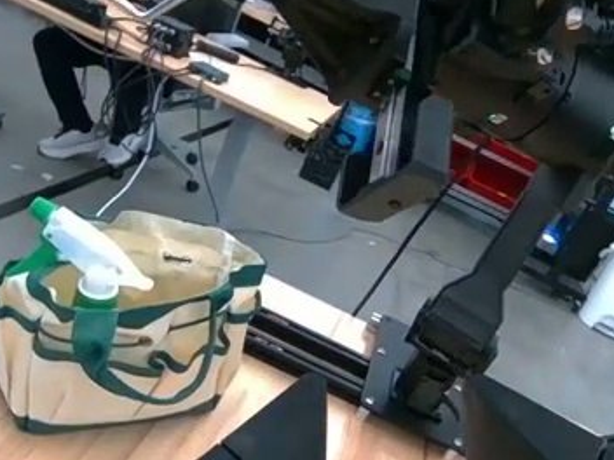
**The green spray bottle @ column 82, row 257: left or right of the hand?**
left

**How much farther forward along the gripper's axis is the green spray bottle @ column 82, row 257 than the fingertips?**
~280 millimetres

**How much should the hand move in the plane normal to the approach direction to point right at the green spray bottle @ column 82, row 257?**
194 millimetres left; 45 millimetres down

